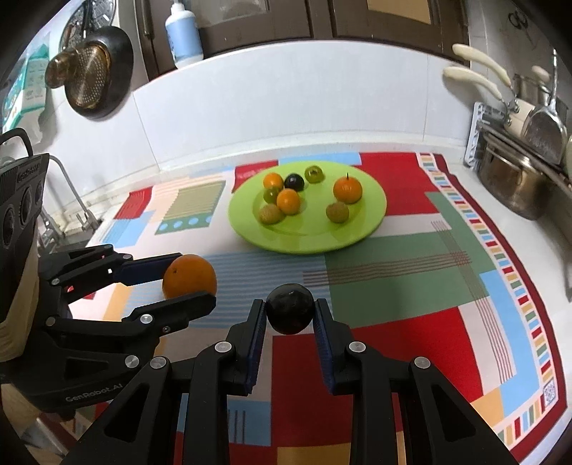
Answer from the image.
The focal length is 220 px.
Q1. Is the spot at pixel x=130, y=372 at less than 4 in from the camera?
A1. yes

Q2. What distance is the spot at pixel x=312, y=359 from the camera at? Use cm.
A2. Its depth is about 16.6 cm.

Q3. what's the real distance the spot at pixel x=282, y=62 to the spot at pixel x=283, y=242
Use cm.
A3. Around 31.6 cm, point to point.

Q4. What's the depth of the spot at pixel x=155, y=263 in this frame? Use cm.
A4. Maybe 13.9 cm.

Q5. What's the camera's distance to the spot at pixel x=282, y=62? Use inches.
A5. 11.1 in or so.

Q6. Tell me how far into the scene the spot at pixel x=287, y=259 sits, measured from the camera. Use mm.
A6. Estimated at 249 mm.

